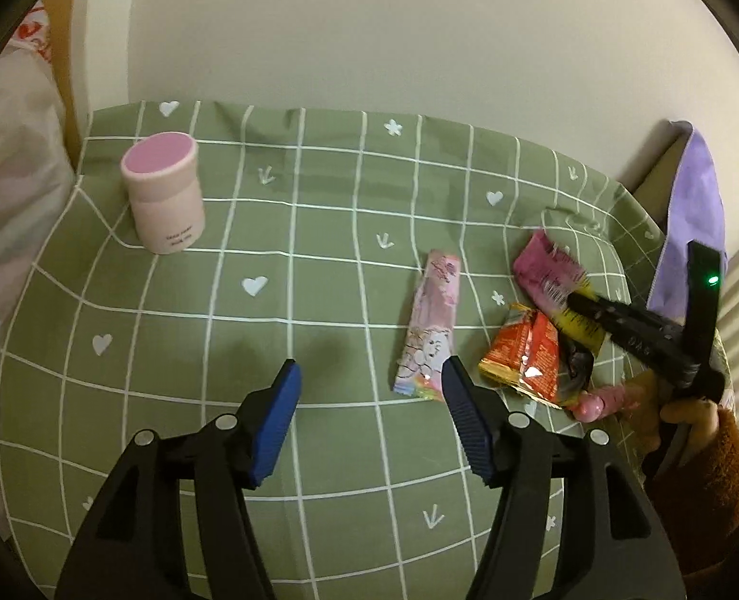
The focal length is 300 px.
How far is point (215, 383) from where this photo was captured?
0.14 m

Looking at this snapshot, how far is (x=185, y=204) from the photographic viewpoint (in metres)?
0.15

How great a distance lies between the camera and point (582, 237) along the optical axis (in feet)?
0.91

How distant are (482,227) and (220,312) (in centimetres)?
22.7

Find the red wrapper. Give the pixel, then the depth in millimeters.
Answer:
(526,357), 185 millimeters

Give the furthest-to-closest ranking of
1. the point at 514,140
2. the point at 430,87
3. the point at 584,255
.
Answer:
the point at 584,255
the point at 514,140
the point at 430,87

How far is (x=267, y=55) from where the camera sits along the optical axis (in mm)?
151

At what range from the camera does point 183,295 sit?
161mm

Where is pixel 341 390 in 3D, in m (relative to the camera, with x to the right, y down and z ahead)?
(-0.017, 0.053, 0.168)

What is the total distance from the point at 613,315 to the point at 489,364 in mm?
102

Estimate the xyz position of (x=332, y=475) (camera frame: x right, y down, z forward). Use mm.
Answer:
(-20, 96, 139)

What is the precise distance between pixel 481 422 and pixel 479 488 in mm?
126

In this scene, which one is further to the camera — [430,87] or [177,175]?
[430,87]

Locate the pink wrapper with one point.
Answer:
(433, 323)

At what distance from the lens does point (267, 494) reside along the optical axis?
0.398ft

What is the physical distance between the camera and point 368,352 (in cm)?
18.7

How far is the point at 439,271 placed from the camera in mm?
223

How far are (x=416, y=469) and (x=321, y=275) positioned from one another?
0.14 meters

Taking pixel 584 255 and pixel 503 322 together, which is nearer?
pixel 503 322
